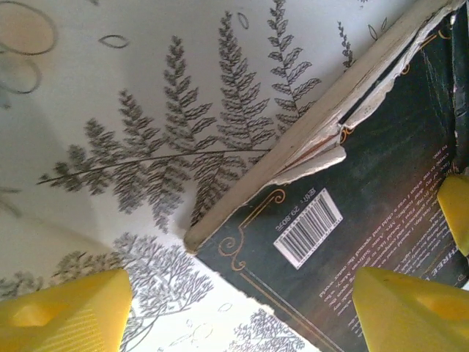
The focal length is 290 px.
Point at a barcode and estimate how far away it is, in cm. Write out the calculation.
Pixel: (319, 218)
Edge pixels: (285, 256), (334, 203)
Size in the image = √((334 - 285)² + (256 - 203)²) = 72 px
Real size ≈ 3.1 cm
Distance = focal length × real size / size in the image = 290 × 3.1 / 72 = 12.5 cm
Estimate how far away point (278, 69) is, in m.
0.10
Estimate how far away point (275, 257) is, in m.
0.12
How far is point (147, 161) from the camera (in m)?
0.09
